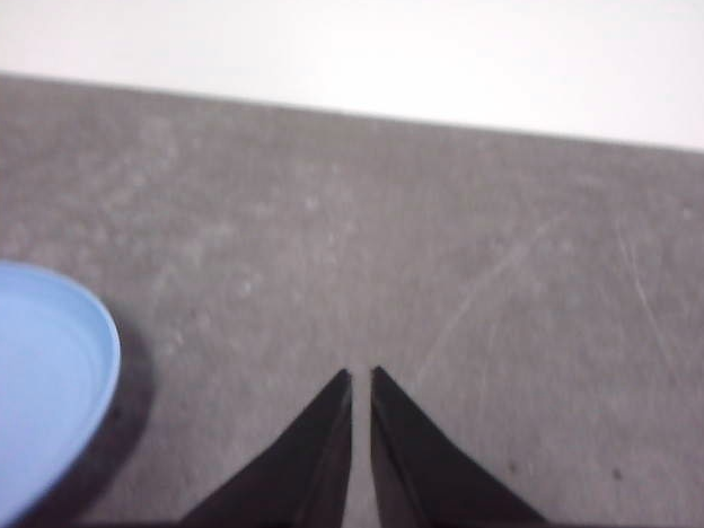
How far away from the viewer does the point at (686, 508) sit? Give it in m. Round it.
About 0.24 meters from the camera.
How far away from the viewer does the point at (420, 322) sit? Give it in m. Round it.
About 0.34 meters from the camera.
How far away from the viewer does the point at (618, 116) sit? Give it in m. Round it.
About 0.67 meters from the camera.
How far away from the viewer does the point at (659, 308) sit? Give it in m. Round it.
About 0.38 meters from the camera.
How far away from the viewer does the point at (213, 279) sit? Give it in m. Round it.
About 0.35 meters from the camera.
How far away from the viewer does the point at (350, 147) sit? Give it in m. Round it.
About 0.60 meters from the camera.
